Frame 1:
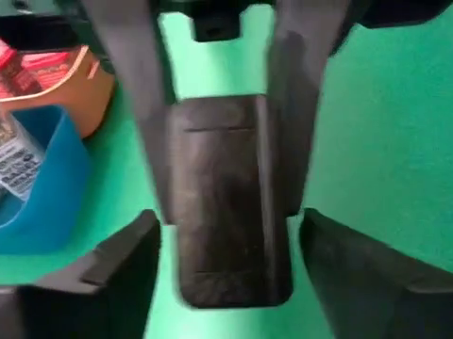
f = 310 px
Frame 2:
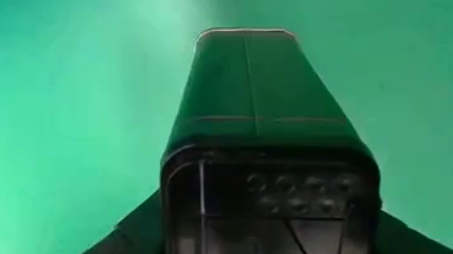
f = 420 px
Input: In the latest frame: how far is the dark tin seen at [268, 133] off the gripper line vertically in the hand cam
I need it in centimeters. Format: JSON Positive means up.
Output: {"up_cm": 3.3}
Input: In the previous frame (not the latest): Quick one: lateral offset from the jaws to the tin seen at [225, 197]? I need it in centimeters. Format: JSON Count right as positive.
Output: {"right_cm": -0.4}
